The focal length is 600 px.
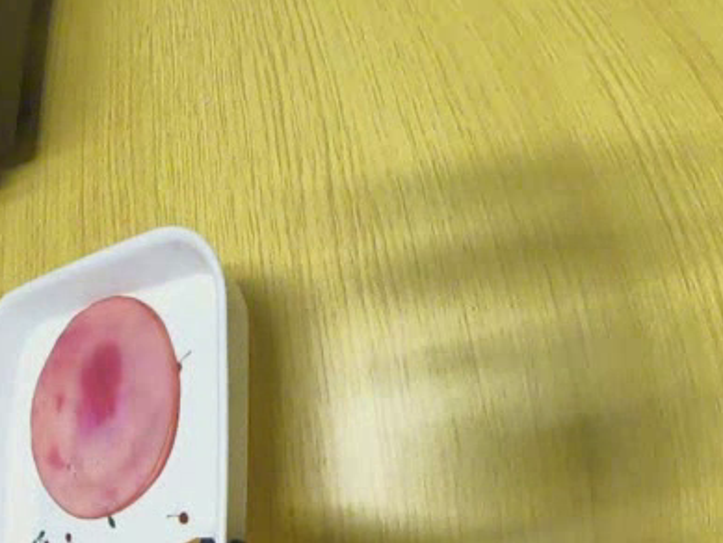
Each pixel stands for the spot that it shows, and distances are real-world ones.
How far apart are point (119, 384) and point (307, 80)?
0.167 m

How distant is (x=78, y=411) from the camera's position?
186mm

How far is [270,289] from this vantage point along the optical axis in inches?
8.60

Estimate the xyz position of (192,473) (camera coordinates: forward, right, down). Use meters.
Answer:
(0.166, -0.049, 0.070)

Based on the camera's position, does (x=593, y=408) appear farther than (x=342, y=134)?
No

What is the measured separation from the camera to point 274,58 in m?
0.263

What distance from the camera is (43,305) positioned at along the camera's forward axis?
0.205 meters

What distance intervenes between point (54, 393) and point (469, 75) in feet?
0.724

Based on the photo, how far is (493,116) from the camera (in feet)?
0.758

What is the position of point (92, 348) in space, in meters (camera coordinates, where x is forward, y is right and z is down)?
(0.194, -0.094, 0.031)

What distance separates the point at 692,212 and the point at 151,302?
203 millimetres

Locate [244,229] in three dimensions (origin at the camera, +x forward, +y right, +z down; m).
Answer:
(0.230, -0.045, -0.019)

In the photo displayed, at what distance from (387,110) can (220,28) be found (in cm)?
11.3

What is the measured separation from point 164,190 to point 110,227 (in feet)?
0.099

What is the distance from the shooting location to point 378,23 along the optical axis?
26.1 centimetres

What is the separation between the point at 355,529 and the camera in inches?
7.09

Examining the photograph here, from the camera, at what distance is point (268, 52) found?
265 mm

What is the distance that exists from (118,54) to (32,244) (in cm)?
13.3

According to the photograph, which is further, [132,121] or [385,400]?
[132,121]

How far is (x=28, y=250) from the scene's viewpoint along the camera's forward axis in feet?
0.815

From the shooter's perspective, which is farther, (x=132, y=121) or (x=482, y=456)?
(x=132, y=121)
